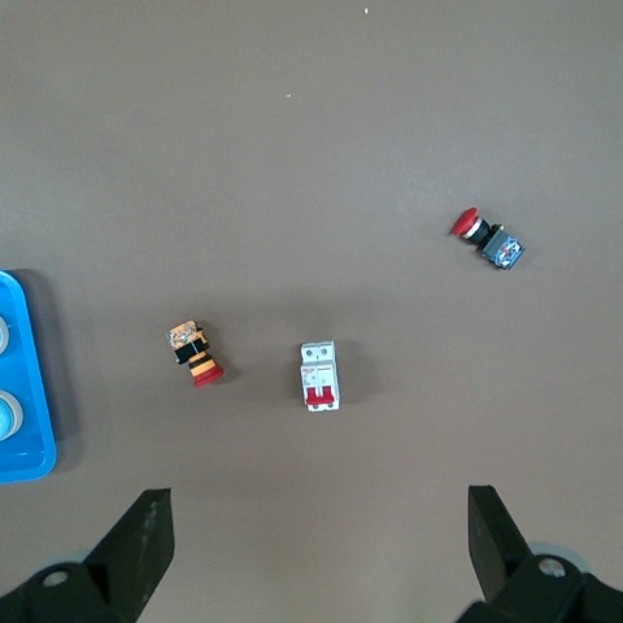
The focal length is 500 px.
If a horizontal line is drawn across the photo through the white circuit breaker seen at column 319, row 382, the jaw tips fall below it.
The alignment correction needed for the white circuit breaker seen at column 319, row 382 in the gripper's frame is 2 centimetres to the left and 6 centimetres down.
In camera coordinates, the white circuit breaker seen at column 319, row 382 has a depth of 56 centimetres.
